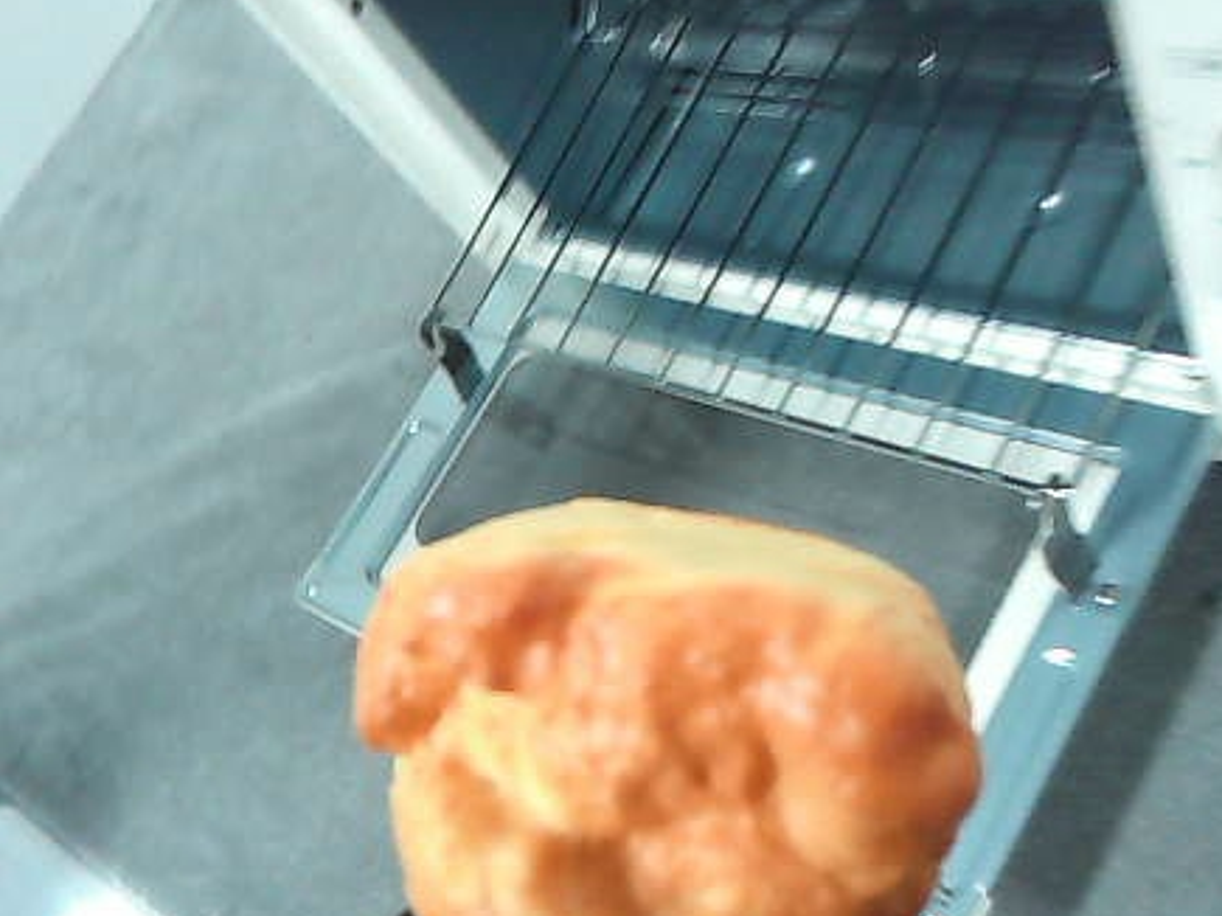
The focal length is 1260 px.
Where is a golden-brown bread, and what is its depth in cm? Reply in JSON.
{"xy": [678, 731], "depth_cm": 8.9}
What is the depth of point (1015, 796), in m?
0.333
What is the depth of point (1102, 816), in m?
0.359
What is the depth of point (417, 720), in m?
0.094
